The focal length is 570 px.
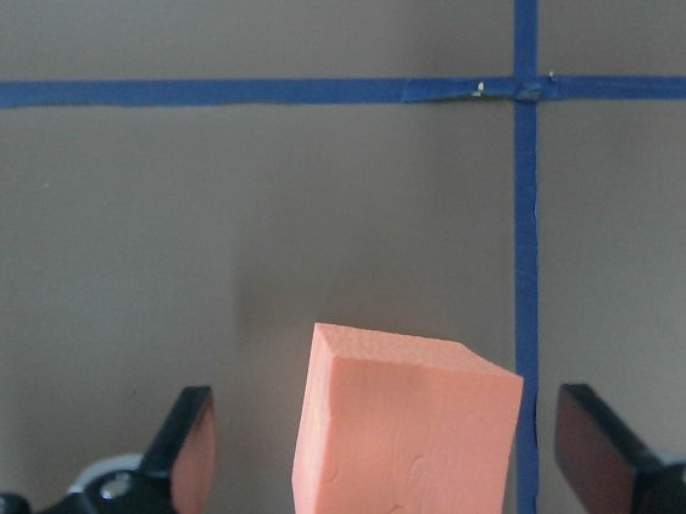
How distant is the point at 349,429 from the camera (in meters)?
0.162

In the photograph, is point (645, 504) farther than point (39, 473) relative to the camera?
No

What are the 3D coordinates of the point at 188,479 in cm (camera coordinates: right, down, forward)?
(-3.3, 4.7, 12.0)

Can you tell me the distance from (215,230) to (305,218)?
34mm

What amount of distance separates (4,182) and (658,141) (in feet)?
0.839

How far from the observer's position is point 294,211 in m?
0.219

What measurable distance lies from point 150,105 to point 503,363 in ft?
0.559

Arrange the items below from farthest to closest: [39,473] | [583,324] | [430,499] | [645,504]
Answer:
[583,324] > [39,473] > [430,499] > [645,504]

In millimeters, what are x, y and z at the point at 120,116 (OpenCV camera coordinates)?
(-82, -52, 210)

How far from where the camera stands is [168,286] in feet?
0.702

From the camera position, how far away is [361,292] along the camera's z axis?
8.79 inches

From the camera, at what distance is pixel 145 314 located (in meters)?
0.213

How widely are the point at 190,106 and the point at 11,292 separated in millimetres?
95

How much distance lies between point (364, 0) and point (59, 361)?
17.8 centimetres

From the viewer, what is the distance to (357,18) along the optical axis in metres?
0.219

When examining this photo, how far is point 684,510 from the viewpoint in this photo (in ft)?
0.301

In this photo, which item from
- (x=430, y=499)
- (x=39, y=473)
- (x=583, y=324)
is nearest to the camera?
(x=430, y=499)

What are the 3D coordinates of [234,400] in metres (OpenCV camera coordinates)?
(-0.042, 0.055, 0.219)

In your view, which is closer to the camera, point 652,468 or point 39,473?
point 652,468

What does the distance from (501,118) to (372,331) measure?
0.325ft

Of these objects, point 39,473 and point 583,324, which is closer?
point 39,473

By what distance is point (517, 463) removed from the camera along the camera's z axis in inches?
9.23

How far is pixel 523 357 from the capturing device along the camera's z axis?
23.3cm
